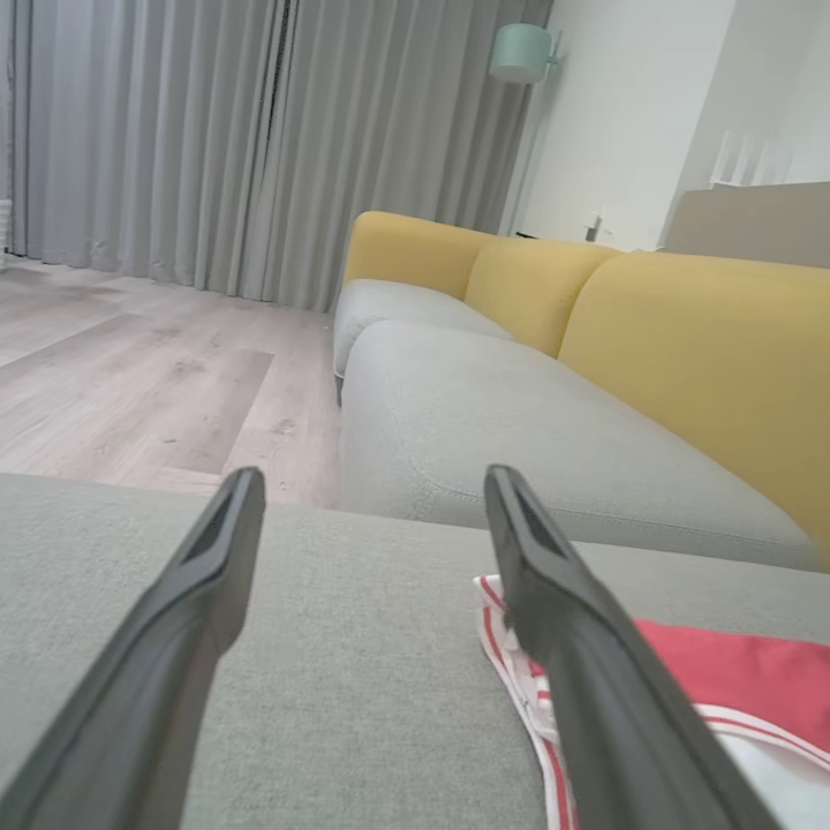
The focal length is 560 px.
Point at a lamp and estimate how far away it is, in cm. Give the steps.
Pixel: (523, 52)
Edge pixels: (491, 54), (553, 54)
Apparent span = 553 - 491 = 62 px
Physical span: about 31.1 cm
Distance from the camera = focal length * physical span / apparent span = 560 * 31.1 / 62 = 280.9 cm
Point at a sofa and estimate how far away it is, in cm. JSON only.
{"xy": [786, 369], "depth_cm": 85.2}
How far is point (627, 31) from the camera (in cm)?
224.1
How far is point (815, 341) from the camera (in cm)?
81.2
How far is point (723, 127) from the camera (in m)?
1.680
